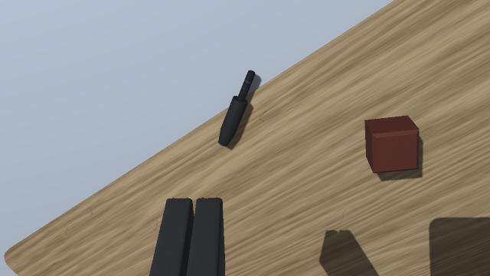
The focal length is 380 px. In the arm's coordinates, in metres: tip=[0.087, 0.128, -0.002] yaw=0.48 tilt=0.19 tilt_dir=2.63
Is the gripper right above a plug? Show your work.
Plug: at (235, 112)
Going straight down, the gripper lands at: (238, 105)
Gap right in the image: about -0.002 m
Gap up in the image: about -0.004 m
Image right, in the arm's axes = (cos(yaw), sin(yaw)) = (cos(0.48), sin(0.48)) = (0.887, 0.462)
Image up, in the arm's axes = (-sin(yaw), cos(yaw)) = (-0.462, 0.887)
Move = gap right * image right + gap up * image up = -0.002 * (0.887, 0.462) + (-0.004) * (-0.462, 0.887) = (0.000, -0.004) m
Target = tip + move = (0.087, 0.128) + (0.000, -0.004) = (0.087, 0.124) m
Distance to move = sqrt(0.000^2 + (-0.004)^2) = 0.004 m
Lined up (within 0.02 m)? 0.004 < 0.02, so yes
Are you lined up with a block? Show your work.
Block: at (392, 144)
Going straight down, the gripper lands at: (238, 105)
Gap right in the image: about 0.065 m
Gap up in the image: about -0.012 m
Image right, in the arm's axes = (cos(yaw), sin(yaw)) = (cos(0.48), sin(0.48)) = (0.887, 0.462)
Image up, in the arm's axes = (-sin(yaw), cos(yaw)) = (-0.462, 0.887)
Move = gap right * image right + gap up * image up = 0.065 * (0.887, 0.462) + (-0.012) * (-0.462, 0.887) = (0.063, 0.019) m
Target = tip + move = (0.087, 0.128) + (0.063, 0.019) = (0.150, 0.147) m
Distance to move = sqrt(0.063^2 + 0.019^2) = 0.066 m
Lined up (within 0.02 m)? 0.066 >= 0.02, so no
